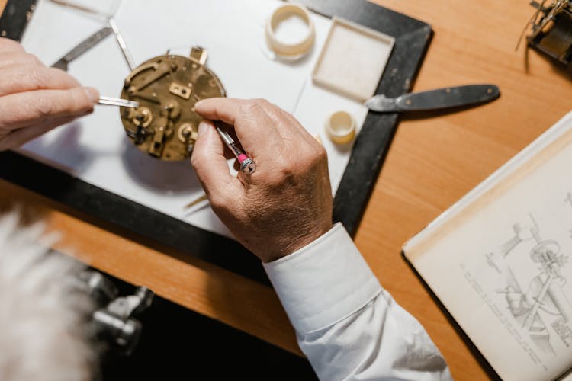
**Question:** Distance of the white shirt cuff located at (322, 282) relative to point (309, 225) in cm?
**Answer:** 5.8 cm

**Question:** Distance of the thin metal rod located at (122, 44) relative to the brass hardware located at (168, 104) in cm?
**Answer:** 10.8 cm

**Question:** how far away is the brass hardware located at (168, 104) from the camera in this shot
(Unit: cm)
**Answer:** 76.9 cm

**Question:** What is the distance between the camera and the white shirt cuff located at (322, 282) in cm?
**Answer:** 72.1 cm

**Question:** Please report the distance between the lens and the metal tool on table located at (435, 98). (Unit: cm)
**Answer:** 79.3 cm

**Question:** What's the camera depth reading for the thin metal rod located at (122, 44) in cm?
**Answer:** 82.0 cm

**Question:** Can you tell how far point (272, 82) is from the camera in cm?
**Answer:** 81.4 cm

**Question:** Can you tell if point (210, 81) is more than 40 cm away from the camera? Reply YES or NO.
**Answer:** YES

